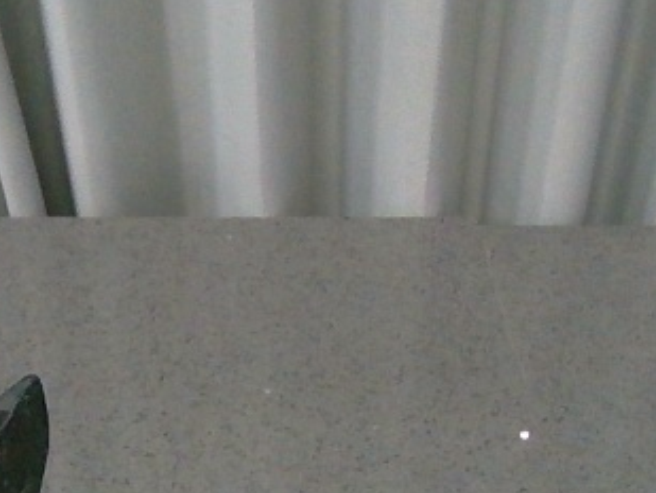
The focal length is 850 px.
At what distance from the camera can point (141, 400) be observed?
510 mm

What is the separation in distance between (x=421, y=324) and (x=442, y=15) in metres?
0.221

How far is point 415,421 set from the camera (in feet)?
1.630

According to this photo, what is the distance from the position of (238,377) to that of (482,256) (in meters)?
0.221

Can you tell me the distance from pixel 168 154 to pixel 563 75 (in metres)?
0.331

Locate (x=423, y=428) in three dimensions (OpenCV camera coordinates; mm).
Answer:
(55, 104, 494)

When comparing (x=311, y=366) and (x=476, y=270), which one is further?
(x=476, y=270)

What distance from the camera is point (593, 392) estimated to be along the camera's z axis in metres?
0.519

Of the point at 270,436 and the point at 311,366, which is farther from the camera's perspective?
the point at 311,366

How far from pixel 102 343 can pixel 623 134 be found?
0.442 m

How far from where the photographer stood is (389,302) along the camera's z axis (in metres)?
0.593

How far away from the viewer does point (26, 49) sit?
653mm

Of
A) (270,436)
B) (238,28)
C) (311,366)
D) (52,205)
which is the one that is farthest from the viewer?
(52,205)

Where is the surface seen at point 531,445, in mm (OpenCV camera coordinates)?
(114, 111, 482)

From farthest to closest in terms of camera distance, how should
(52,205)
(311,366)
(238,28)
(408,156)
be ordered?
(52,205) > (408,156) > (238,28) > (311,366)

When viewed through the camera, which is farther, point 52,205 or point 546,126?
point 52,205

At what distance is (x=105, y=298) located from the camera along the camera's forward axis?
595 millimetres

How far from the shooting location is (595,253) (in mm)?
648

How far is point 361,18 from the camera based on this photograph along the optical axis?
650 mm

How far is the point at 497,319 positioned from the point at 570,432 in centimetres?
10.6

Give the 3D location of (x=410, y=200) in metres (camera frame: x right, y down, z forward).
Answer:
(0.067, -0.038, 0.695)

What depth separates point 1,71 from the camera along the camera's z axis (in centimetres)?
62.5

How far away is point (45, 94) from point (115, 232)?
0.129 m
